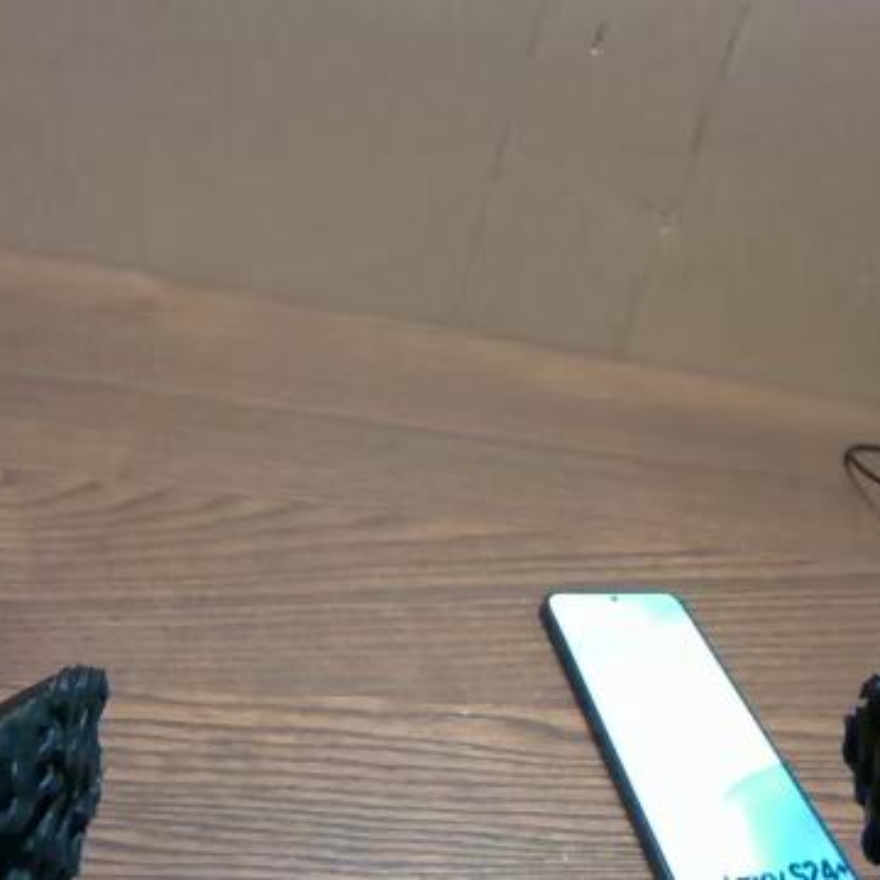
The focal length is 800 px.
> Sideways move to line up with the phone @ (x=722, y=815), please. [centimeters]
8.7 cm right
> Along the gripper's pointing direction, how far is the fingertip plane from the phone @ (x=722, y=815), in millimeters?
130 mm
